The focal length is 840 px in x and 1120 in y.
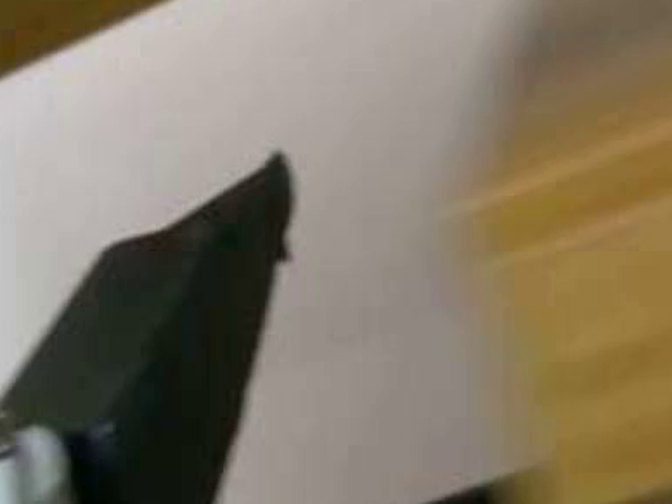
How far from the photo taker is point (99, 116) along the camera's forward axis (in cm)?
102.4

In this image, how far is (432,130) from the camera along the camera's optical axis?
92.7 cm

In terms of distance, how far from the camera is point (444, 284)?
0.978 meters

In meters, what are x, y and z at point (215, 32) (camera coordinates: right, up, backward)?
(-0.126, 0.181, -0.956)

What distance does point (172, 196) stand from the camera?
1.025 m

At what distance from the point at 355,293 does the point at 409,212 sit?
4.06 inches

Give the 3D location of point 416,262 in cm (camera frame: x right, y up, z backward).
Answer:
(9.5, -0.8, -97.8)

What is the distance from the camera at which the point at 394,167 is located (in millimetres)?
951

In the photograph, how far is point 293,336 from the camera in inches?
41.05

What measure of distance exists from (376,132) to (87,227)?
35.9cm

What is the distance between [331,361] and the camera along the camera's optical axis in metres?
1.045

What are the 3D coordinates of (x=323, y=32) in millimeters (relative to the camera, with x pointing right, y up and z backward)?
(-11, 179, -926)

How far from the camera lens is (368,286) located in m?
1.003

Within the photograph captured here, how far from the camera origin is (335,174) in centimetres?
97.2
